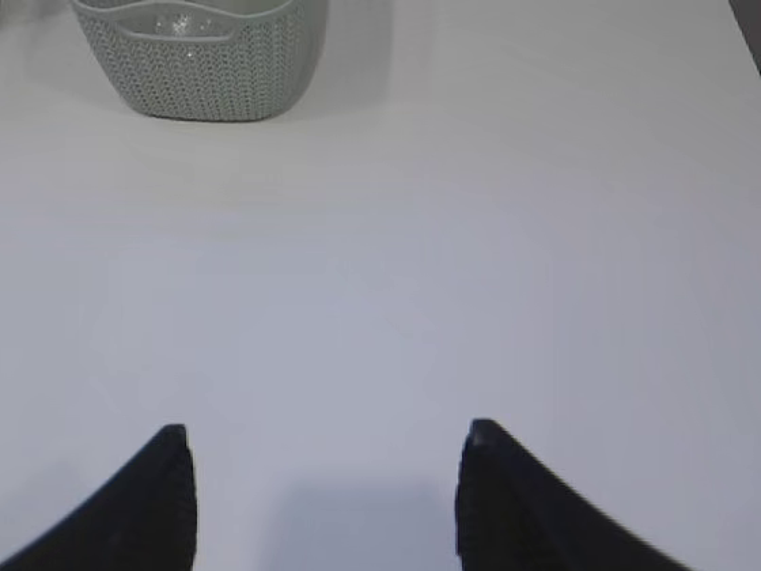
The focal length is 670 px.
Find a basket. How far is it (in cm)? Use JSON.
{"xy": [201, 55], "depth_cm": 41.5}
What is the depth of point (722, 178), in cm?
44.8
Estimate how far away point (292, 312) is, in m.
0.39
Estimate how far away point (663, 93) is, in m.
0.50
